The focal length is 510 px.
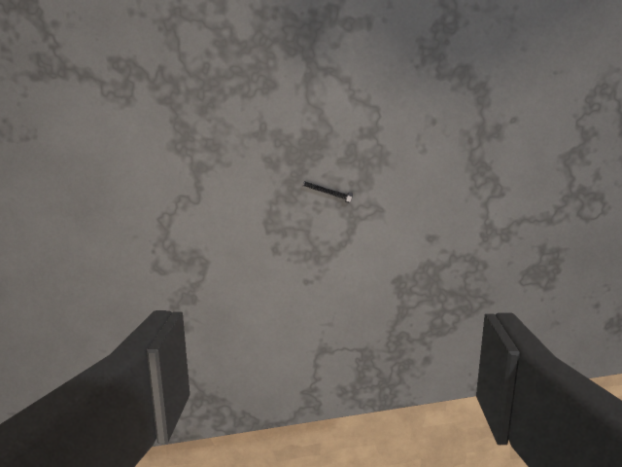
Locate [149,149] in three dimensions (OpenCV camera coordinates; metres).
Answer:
(-0.101, -0.053, 0.325)

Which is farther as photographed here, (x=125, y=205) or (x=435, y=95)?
(x=125, y=205)

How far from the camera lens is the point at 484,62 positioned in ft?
1.004

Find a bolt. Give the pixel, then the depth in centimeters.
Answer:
(330, 192), 32.7 centimeters

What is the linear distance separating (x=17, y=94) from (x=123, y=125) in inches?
2.49

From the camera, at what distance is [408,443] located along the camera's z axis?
52.83 inches

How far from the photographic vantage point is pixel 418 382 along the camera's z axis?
0.376 metres

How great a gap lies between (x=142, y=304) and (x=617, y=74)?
1.133ft

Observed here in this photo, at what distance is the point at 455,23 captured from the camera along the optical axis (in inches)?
11.79

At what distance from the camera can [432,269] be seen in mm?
348

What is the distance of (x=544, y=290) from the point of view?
0.352 metres

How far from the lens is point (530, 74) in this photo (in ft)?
1.009

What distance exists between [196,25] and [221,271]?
15.6cm

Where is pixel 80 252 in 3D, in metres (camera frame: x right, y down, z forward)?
(-0.153, 0.013, 0.347)

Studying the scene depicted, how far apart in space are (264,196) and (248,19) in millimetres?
106

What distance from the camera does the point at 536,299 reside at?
35.5cm
